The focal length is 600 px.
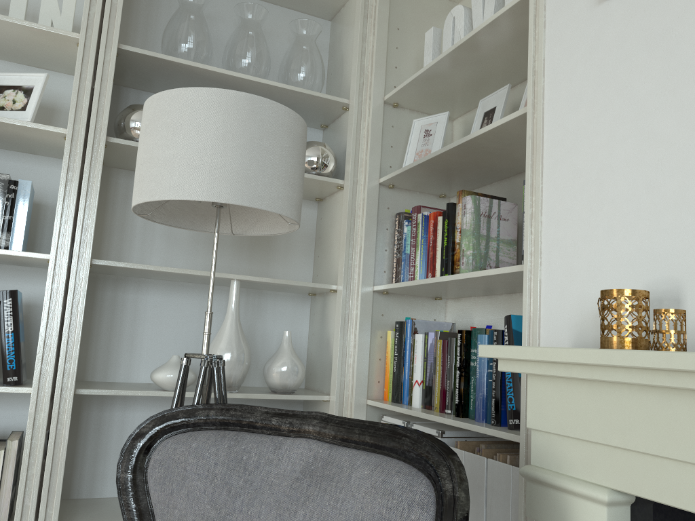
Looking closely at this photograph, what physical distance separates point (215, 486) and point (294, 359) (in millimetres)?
962

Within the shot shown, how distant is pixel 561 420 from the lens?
39.8 inches

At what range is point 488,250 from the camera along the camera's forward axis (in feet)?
6.09

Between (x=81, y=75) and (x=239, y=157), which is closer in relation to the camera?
(x=239, y=157)

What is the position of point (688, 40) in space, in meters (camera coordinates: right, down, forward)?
(0.61, -0.39, 1.07)

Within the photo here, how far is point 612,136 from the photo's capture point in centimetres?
121

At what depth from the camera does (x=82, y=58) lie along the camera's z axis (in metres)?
1.93

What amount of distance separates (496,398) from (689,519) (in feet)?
2.44

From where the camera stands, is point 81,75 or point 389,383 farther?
point 389,383

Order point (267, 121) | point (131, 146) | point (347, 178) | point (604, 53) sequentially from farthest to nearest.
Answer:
point (347, 178), point (131, 146), point (267, 121), point (604, 53)

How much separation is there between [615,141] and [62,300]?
1574 millimetres

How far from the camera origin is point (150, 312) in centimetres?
229

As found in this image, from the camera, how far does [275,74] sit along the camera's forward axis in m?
2.61

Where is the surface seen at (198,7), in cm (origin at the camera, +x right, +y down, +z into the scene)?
(-57, -97, 231)

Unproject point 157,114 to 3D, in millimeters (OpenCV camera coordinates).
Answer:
(-451, -345, 1427)

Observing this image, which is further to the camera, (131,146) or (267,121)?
(131,146)

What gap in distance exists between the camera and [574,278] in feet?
4.12

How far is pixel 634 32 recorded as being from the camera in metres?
1.19

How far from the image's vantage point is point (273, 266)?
2.51 m

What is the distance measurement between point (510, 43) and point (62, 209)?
1.47m

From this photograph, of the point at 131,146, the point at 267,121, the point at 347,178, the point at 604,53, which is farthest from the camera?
the point at 347,178

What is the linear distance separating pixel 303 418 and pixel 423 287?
839 millimetres

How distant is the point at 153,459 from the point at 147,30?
1.79 metres
